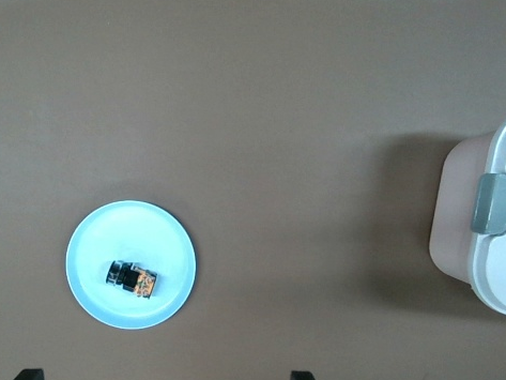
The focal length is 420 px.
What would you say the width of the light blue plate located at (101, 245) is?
0.19 m
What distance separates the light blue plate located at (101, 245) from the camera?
0.60 m
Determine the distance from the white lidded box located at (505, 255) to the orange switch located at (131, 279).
0.45 m
